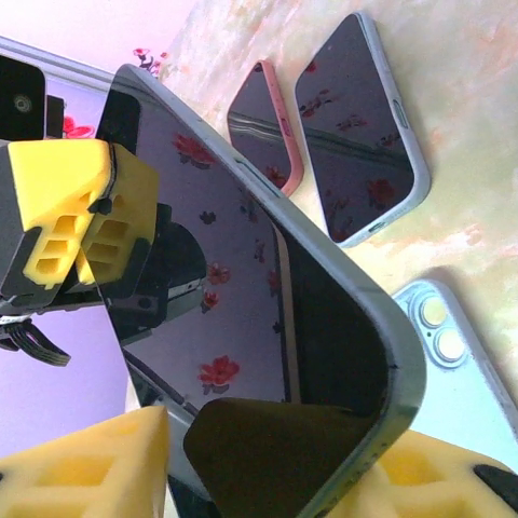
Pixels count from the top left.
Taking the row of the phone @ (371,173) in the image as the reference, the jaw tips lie below it.
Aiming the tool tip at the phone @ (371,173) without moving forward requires 8.2 cm right and 1.6 cm up.
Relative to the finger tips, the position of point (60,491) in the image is lower.
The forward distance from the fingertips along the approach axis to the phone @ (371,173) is 17.3 cm.
